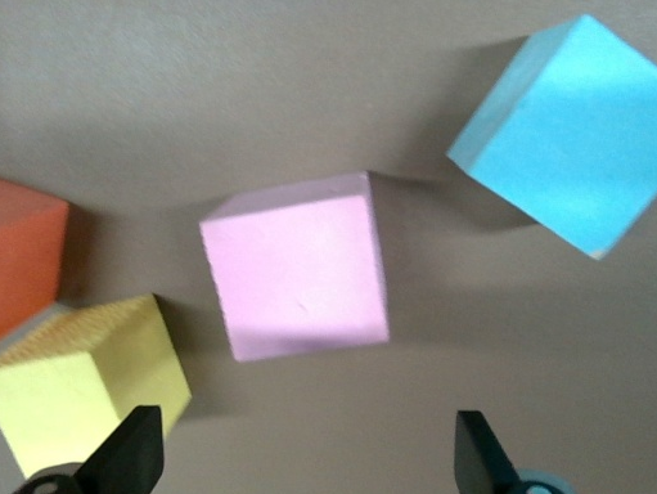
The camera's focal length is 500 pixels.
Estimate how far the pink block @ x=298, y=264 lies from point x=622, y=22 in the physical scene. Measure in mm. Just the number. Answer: 169
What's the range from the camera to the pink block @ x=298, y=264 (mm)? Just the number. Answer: 189
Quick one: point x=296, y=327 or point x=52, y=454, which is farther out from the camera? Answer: point x=52, y=454
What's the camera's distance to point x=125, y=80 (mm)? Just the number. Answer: 232
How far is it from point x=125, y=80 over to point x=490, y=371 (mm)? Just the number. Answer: 230
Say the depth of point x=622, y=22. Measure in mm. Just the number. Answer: 204
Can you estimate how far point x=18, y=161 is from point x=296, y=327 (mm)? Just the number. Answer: 169
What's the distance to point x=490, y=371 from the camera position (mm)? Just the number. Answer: 258
